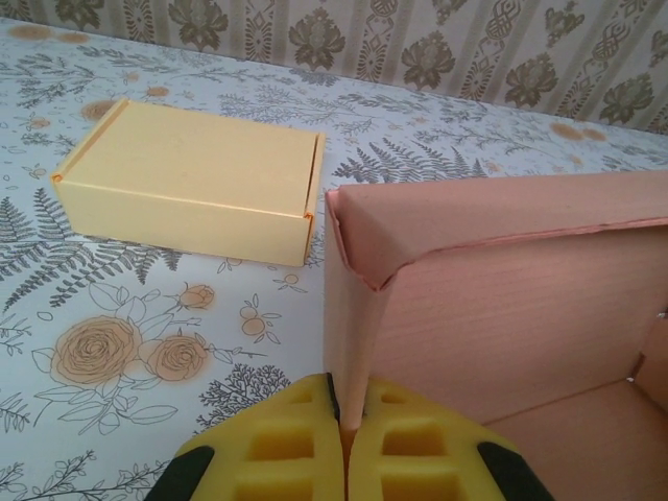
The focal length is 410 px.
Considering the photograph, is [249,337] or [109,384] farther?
[249,337]

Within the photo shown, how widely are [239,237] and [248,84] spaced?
0.252 meters

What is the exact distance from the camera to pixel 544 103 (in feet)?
1.806

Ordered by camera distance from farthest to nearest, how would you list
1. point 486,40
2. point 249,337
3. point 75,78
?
1. point 486,40
2. point 75,78
3. point 249,337

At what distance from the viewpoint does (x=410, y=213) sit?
7.7cm

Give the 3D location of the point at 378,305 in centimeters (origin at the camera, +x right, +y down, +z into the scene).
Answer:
(0.6, 0.8, 6.2)

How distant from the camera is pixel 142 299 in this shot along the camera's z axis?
0.233 meters

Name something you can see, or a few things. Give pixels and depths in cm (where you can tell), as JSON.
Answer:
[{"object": "pink paper box", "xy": [501, 282]}, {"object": "closed yellow box", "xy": [198, 177], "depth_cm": 25.0}]

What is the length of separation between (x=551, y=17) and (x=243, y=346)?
0.512 metres

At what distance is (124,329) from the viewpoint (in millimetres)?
218

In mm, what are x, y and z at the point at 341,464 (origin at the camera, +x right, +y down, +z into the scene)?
(1, 31, 58)

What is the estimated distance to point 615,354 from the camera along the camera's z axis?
17.8cm

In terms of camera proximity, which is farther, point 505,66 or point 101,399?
point 505,66

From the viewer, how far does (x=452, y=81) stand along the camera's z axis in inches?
20.85

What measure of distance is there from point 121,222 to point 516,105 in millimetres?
517

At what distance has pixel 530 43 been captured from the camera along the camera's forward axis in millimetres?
494

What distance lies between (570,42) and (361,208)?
55.7cm

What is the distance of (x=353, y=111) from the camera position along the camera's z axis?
1.420 feet
